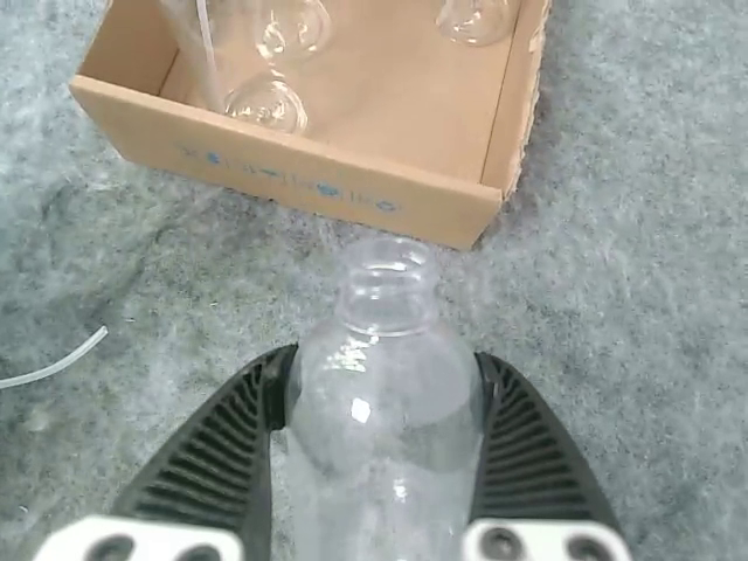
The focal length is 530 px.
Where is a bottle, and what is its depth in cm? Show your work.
Location: (386, 396)
Edge pixels: (286, 399), (482, 399)
Span in pixels = 482 - 286 = 196 px
Real span: about 4.5 cm
Distance = focal length * real span / span in pixels = 530 * 4.5 / 196 = 12.2 cm
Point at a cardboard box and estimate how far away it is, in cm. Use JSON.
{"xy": [411, 151], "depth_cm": 23.4}
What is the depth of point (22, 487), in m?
0.19
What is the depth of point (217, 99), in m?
0.24
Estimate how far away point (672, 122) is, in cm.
24.2
